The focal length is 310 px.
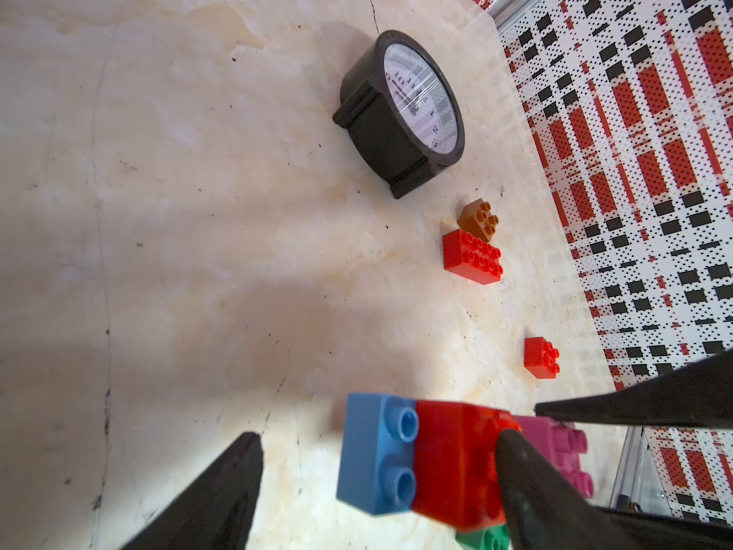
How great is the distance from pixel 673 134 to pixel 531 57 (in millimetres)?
270

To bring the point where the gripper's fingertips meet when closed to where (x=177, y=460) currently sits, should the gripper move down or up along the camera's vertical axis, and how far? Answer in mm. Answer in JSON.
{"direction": "down", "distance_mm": 20}

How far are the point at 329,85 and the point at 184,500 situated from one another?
242mm

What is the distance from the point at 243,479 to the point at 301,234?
4.94 inches

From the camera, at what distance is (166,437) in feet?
0.413

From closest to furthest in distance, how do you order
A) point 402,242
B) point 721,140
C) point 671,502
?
point 402,242 → point 721,140 → point 671,502

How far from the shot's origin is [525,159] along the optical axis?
1.553 ft

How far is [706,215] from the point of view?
450mm

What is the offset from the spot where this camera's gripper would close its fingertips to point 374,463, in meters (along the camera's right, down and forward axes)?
(-0.001, 0.003, -0.002)

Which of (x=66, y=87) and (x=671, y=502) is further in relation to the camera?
(x=671, y=502)

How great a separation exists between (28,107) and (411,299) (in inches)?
8.43

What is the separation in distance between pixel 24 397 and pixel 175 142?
110 mm

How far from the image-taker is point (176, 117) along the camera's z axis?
0.155 m

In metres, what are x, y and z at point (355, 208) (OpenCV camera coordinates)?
(-0.007, -0.044, 0.220)

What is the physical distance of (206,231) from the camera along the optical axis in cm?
15.3

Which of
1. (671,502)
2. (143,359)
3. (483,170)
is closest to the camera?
(143,359)

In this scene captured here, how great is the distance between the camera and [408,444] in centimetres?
9.9

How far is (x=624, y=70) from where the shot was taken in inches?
19.15

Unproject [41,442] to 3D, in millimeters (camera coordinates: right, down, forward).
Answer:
(-107, 51, 105)

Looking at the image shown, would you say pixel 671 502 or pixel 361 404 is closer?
pixel 361 404

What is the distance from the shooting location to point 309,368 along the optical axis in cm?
17.1

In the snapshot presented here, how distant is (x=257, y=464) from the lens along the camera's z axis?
0.096 metres

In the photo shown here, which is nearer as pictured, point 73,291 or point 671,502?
point 73,291

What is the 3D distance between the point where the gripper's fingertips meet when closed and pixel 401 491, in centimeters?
1.4

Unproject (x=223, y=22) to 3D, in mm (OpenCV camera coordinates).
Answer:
(-85, -141, 185)

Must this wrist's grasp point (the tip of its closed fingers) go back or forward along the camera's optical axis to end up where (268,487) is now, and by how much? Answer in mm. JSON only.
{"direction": "forward", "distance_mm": 49}

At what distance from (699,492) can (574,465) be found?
0.680 m
